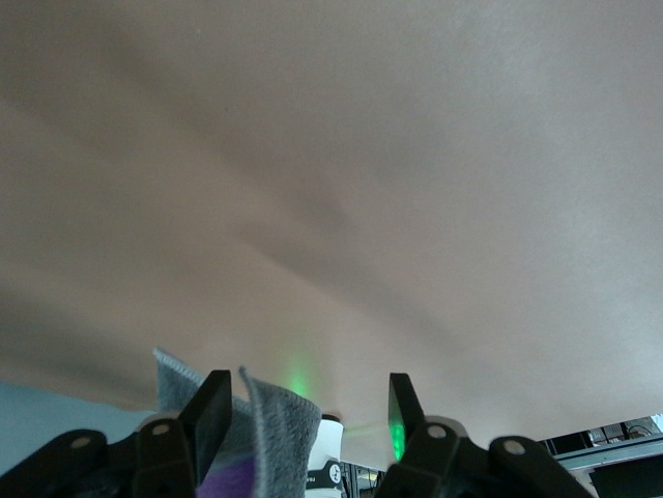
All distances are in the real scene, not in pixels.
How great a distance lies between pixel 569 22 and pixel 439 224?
0.218 meters

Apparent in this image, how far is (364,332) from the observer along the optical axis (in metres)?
0.632

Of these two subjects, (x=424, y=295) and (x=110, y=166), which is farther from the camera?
(x=424, y=295)

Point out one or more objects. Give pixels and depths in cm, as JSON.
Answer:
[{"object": "towel", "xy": [280, 425], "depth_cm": 17.8}]

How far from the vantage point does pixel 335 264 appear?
49.6 centimetres

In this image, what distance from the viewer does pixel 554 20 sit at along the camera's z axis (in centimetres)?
29.5

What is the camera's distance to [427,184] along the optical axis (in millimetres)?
408

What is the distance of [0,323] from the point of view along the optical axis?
540mm

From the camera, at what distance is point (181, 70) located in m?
0.304

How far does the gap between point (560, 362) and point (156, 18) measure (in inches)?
33.52

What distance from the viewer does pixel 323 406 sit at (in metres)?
0.867

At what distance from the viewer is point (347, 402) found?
861 mm

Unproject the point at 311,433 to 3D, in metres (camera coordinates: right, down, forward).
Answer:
(-0.012, 0.090, 0.200)

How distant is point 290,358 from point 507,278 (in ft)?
1.211

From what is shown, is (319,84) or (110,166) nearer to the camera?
(319,84)

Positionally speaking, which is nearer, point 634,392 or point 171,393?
point 171,393

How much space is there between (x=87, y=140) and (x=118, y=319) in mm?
294

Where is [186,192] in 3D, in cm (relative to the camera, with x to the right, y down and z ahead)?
(-14.5, -6.0, 39.4)
